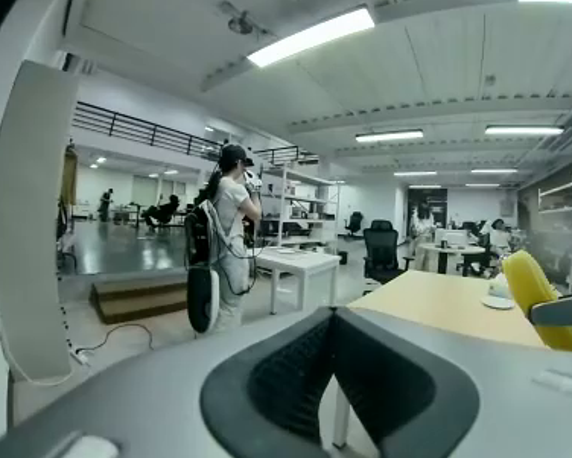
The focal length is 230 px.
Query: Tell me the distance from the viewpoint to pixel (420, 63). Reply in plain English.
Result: Around 183 cm.
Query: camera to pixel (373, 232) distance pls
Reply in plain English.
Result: Estimated at 307 cm.
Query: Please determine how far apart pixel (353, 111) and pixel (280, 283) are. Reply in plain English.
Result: Roughly 307 cm.
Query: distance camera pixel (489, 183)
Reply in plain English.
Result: About 404 cm from the camera.
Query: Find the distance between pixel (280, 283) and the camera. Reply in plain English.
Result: It's about 369 cm away.
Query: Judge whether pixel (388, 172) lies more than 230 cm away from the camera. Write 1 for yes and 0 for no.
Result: 1
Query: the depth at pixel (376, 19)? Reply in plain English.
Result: 127 cm, roughly.
